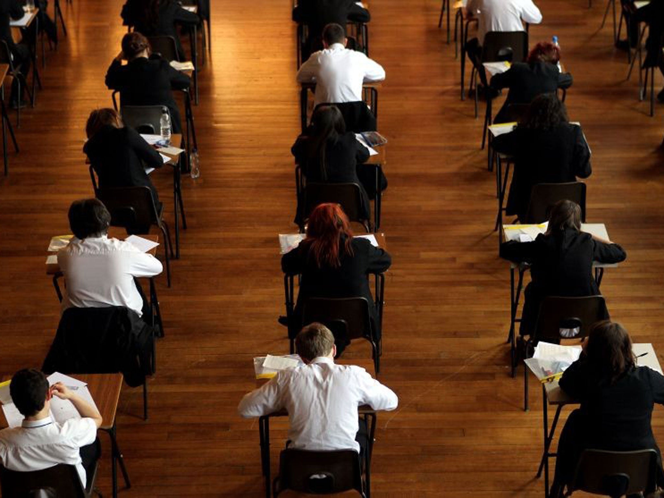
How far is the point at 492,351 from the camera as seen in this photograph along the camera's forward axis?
657 cm

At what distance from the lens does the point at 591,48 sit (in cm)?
1082

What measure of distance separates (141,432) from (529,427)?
222cm

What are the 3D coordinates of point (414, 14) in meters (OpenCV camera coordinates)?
(0.93, -2.64, 11.73)

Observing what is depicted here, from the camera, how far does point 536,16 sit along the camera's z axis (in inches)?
364

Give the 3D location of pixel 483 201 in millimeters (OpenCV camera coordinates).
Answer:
(1193, -372, 8211)

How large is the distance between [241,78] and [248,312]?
399 centimetres

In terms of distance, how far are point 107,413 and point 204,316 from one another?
2.13m

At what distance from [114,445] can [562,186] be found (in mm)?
3256

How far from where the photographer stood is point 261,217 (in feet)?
26.4

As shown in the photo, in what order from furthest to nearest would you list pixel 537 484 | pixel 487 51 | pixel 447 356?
1. pixel 487 51
2. pixel 447 356
3. pixel 537 484

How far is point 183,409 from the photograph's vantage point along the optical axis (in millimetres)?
6090

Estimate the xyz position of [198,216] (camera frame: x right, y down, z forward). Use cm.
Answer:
(-104, -25, 809)

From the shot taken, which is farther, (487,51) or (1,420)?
(487,51)

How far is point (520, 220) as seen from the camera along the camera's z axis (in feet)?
23.5

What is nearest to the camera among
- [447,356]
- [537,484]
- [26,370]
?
[26,370]

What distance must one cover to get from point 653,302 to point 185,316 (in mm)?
3134

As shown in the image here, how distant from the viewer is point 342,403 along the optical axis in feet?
15.1

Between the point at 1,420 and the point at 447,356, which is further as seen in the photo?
the point at 447,356

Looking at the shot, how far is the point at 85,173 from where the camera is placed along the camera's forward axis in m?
8.71

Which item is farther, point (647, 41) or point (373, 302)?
point (647, 41)

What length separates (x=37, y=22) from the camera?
1012 cm

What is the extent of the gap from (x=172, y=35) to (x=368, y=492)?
5677mm
